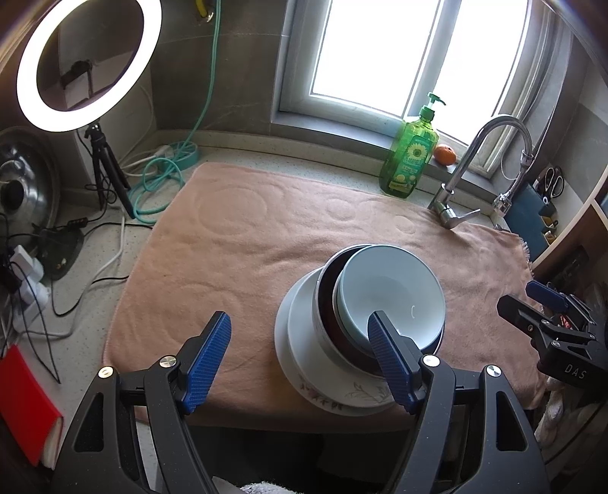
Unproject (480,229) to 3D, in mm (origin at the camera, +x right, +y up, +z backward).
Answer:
(485, 62, -488)

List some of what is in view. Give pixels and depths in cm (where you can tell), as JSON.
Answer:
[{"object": "white floral bowl", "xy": [304, 334], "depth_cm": 23.4}, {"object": "white plate", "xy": [283, 353], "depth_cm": 23.9}, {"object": "faucet", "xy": [464, 163], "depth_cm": 38.2}, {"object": "ring light", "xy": [80, 65]}, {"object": "green soap bottle", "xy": [409, 160], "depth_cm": 46.6}, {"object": "pink towel", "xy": [247, 236], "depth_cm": 36.0}]

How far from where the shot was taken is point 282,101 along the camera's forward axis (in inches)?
22.63

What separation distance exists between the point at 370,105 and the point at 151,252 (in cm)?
68.2

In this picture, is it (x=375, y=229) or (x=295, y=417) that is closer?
(x=295, y=417)

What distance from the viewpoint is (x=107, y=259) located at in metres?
0.32

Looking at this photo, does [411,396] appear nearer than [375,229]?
Yes

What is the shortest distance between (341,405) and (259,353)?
0.374 feet

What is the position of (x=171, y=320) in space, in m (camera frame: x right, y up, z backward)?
(-0.168, -0.088, -0.264)

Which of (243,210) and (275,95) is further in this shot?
(275,95)

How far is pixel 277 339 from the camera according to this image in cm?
24.9

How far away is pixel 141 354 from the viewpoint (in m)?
0.23

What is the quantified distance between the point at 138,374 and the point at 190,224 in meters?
0.33

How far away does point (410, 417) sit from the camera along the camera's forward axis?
0.763 feet

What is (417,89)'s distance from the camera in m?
0.49

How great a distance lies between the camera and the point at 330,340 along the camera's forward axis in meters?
0.18

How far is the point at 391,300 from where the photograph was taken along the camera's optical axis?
0.694ft

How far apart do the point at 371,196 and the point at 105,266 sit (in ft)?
1.75
